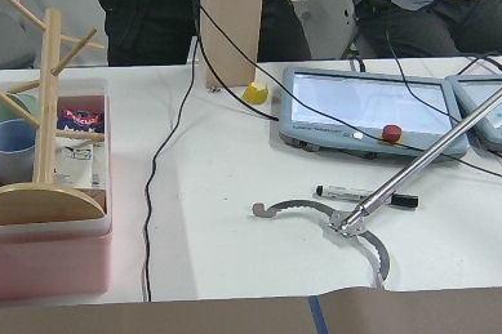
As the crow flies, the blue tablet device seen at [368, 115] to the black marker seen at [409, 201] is 7.8 inches.
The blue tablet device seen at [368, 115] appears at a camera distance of 39.5 inches.
